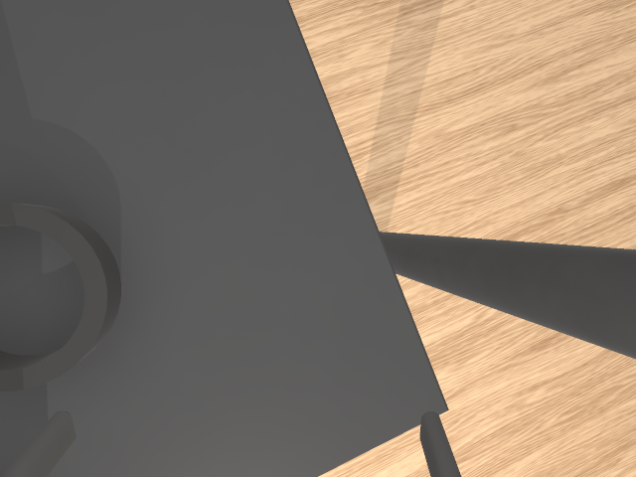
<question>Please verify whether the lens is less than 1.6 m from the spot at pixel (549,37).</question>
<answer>Yes</answer>
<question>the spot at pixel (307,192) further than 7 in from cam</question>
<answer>Yes</answer>
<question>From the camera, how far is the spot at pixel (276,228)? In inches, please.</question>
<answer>10.1 in</answer>
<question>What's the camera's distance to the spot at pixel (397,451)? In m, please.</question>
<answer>1.187 m</answer>
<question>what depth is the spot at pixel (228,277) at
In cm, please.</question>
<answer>25.3 cm</answer>
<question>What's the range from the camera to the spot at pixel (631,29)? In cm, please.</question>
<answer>125.6 cm</answer>
